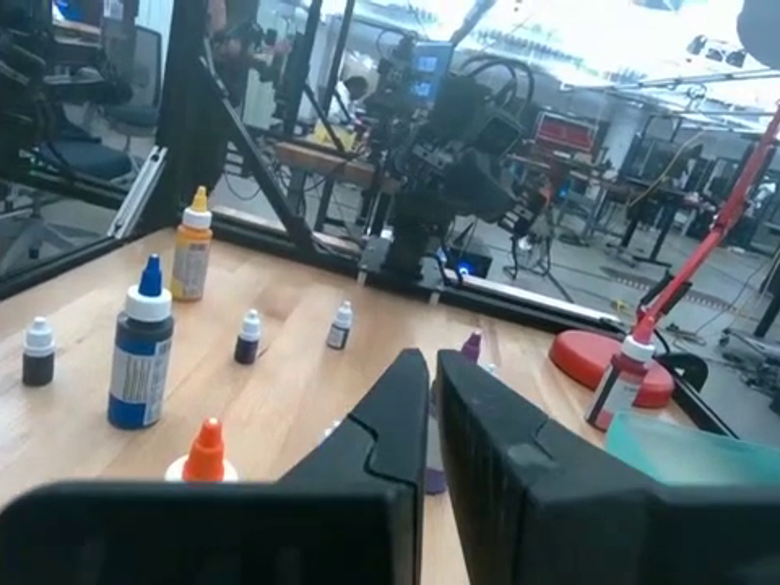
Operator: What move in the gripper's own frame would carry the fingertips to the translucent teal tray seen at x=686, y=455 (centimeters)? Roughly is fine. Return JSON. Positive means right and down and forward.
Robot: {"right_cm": 25, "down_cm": 22, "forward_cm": 26}
